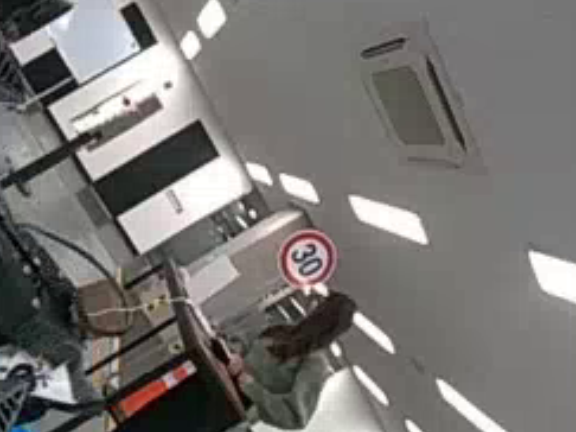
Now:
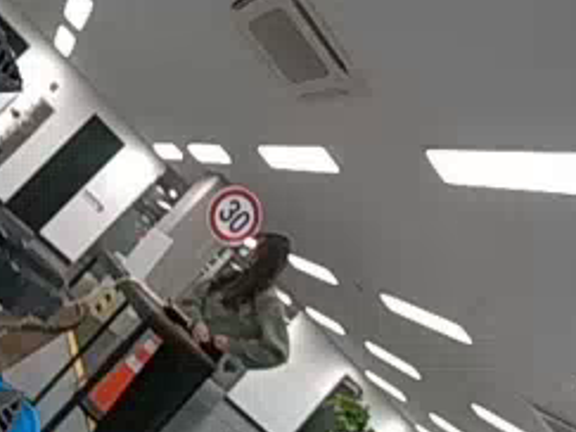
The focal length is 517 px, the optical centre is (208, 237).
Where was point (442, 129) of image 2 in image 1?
[550, 229]
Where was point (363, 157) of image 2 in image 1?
[459, 238]
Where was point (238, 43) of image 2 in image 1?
[357, 90]
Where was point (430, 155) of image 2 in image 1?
[532, 257]
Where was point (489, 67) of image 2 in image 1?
out of view
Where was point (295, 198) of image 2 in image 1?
[373, 255]
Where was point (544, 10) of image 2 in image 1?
out of view
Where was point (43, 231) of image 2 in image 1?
[121, 218]
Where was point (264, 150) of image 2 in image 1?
[355, 200]
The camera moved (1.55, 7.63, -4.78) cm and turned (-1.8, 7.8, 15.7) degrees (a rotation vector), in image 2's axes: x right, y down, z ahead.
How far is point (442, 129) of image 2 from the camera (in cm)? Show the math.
In image 1: (550, 229)
Lens distortion: small
Corrected for the turn = (550, 229) rotated by (1.8, -7.8, -15.7) degrees = (443, 137)
Parallax in y = 137 - 129 = 8 px, too small to triangulate
Depth by eye ≈ 291.8 cm
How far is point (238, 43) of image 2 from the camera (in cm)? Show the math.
In image 1: (357, 90)
Lens distortion: small
Corrected for the turn = (357, 90) rotated by (1.8, -7.8, -15.7) degrees = (239, 51)
Parallax in y = 51 - 43 = 8 px, too small to triangulate
Depth by eye ≈ 380.2 cm
